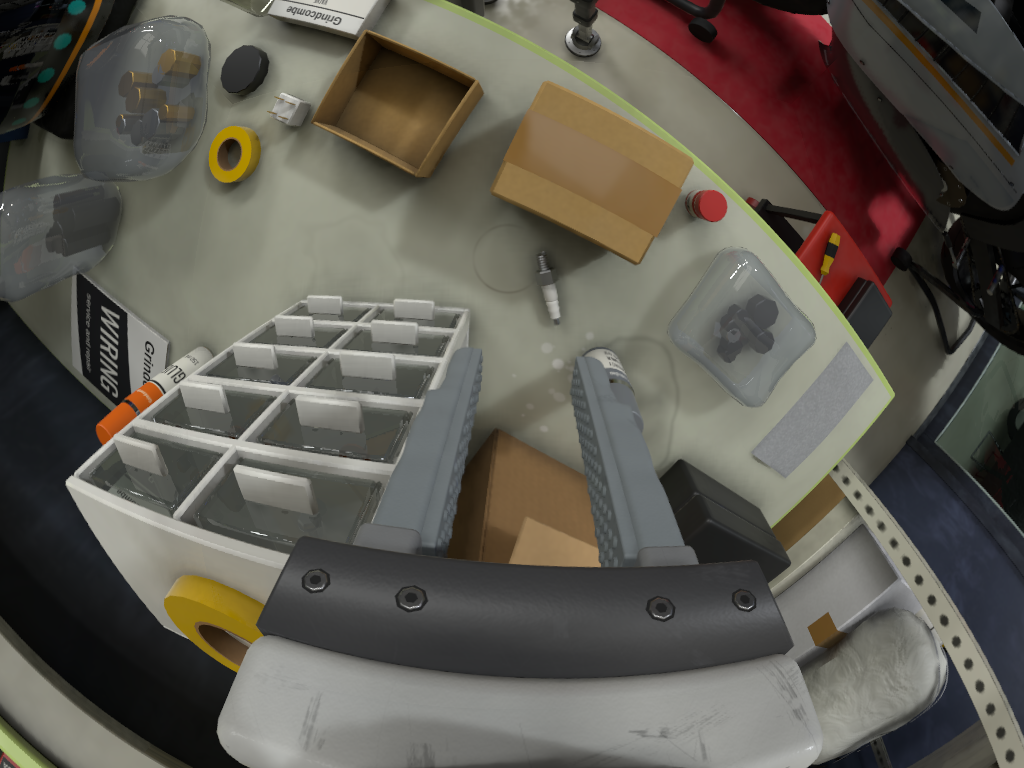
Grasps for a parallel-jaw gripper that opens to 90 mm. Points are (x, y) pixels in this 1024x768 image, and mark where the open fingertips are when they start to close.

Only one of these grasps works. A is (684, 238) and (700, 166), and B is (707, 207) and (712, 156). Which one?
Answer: A

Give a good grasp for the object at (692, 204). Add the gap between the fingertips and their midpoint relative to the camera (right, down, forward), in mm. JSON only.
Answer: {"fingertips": [[697, 229], [702, 179]], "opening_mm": 50, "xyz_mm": [183, -175, 349]}

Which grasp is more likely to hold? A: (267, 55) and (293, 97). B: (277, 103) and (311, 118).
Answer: B

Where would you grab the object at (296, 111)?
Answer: [[282, 87], [314, 131]]

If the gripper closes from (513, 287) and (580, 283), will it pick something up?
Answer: Yes

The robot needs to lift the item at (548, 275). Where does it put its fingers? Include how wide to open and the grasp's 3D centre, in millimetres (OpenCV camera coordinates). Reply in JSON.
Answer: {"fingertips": [[526, 288], [567, 286]], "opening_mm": 41, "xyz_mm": [35, -96, 402]}

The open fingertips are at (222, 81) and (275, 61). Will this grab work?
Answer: Yes

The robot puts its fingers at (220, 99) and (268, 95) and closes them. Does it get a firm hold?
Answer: No

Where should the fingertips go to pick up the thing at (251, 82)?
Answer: [[233, 103], [262, 39]]

